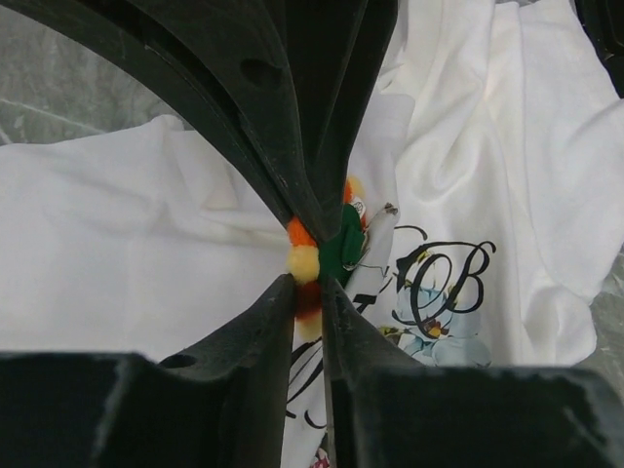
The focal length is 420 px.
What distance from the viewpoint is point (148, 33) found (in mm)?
82

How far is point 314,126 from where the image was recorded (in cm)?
12.0

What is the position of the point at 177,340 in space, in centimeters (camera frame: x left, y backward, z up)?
(7.3, -23.2, -5.8)

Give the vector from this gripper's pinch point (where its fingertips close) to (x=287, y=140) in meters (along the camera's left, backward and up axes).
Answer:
(0.005, 0.046, 0.041)

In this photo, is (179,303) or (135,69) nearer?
(135,69)

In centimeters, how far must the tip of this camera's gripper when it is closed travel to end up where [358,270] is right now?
2.8

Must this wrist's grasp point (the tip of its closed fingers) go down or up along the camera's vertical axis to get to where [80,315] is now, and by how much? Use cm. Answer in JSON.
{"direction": "down", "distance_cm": 2.7}

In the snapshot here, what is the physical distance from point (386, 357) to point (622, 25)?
34.8 centimetres

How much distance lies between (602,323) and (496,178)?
10.5 centimetres

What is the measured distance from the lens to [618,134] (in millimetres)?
264

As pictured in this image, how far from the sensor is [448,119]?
255 mm

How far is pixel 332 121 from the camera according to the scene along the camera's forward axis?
0.134 meters

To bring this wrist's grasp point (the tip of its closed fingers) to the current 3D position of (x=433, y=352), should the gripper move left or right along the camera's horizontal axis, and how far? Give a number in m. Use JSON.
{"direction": "right", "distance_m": 0.069}

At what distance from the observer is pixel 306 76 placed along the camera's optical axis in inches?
4.43

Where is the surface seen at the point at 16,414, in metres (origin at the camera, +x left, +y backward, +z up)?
(0.022, -0.032, -0.014)

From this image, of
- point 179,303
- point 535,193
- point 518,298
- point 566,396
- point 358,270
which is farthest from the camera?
point 535,193

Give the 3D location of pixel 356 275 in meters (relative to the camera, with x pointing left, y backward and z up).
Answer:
(-0.018, -0.168, -0.017)

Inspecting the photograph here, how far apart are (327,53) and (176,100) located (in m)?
0.041

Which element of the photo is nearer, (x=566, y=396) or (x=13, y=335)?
(x=566, y=396)

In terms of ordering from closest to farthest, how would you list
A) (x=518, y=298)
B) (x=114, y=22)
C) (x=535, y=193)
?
(x=114, y=22)
(x=518, y=298)
(x=535, y=193)

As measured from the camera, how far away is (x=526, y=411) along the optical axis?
3.1 cm

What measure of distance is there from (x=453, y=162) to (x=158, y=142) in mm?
186

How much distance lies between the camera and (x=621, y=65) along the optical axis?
0.291 metres

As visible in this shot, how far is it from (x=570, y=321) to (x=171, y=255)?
22.8 cm

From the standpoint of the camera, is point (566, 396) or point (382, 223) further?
point (382, 223)

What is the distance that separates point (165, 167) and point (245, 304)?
101 mm

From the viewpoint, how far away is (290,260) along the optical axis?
5.64 inches
